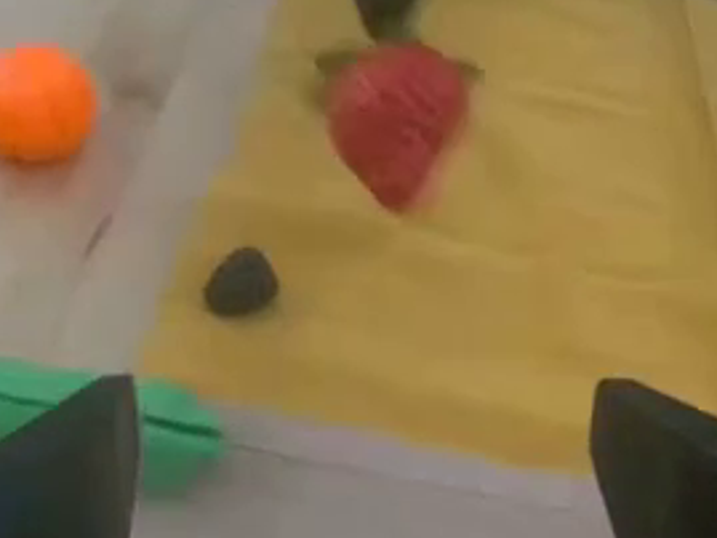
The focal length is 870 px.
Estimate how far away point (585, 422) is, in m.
0.30
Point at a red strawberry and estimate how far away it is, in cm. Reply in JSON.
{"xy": [398, 91], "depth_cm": 18.1}
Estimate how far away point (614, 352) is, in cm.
32.0
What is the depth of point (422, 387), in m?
0.30
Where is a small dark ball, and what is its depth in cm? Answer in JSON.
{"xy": [246, 280], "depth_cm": 31.3}
